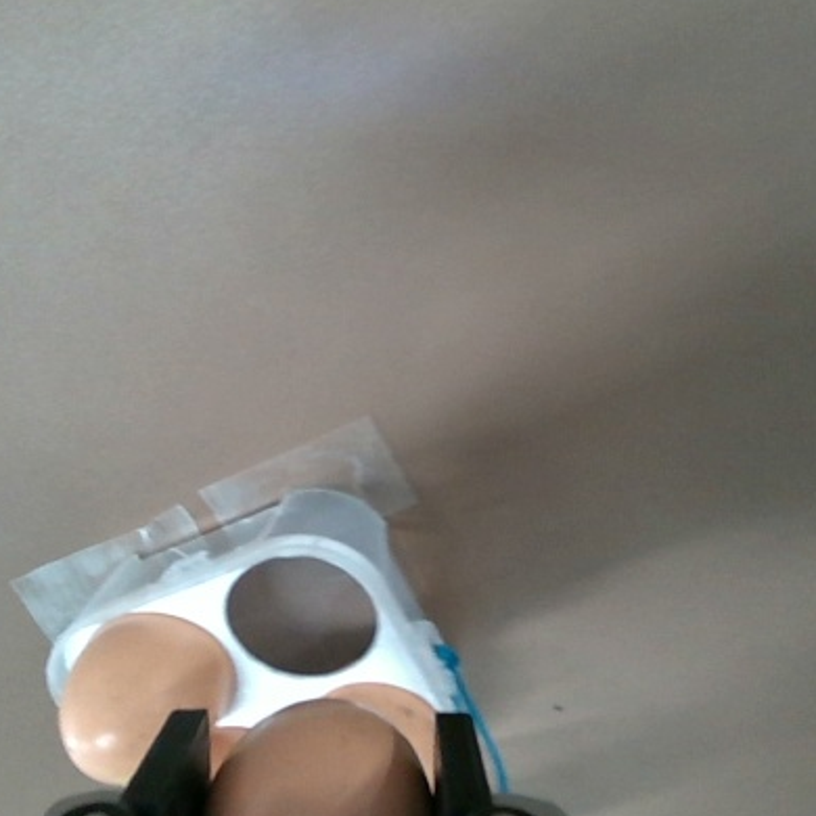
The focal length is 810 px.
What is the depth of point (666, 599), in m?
0.245
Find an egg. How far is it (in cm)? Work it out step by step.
Pixel: (147, 666)
Opposite edges: (63, 740), (209, 636)
Size in the image = √((209 - 63)² + (740 - 636)²) = 179 px
Actual size ≈ 4.5 cm
Distance = focal length × actual size / size in the image = 810 × 4.5 / 179 = 20.4 cm
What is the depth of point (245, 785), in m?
0.145
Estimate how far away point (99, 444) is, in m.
0.237
